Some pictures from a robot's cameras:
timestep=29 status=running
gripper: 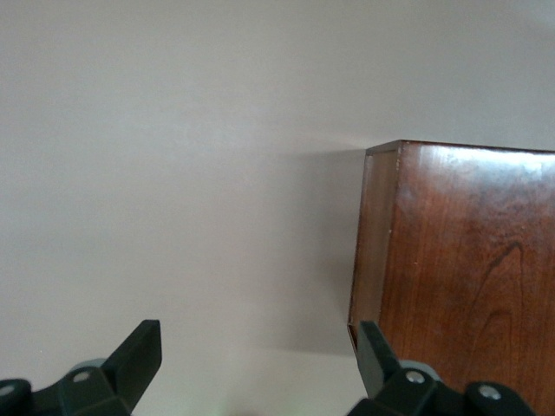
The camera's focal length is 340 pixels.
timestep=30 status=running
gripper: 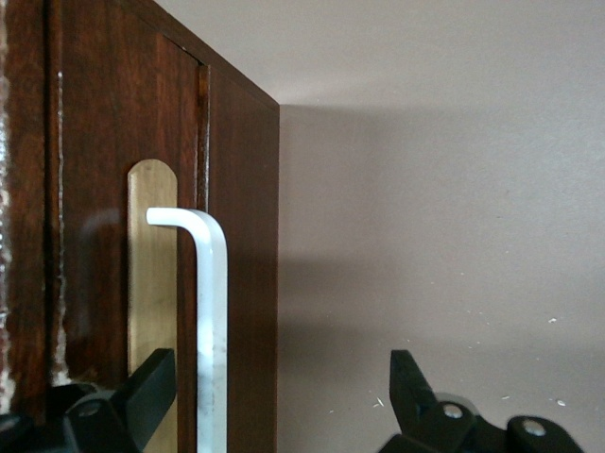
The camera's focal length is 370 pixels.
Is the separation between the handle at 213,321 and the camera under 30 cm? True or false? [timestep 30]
True.

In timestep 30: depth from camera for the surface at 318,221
29.2 cm.

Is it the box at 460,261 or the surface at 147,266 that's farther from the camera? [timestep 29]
The surface at 147,266.

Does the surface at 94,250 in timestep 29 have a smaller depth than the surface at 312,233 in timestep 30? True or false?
False.

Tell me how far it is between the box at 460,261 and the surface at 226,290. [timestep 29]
42.3 cm.

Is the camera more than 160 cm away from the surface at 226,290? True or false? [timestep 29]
False.

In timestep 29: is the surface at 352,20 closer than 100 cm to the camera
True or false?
True.

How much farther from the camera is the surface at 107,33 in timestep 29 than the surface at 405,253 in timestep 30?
34.5 cm.

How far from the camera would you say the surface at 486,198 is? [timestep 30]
25.3 cm.

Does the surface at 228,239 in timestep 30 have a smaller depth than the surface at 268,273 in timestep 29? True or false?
True.

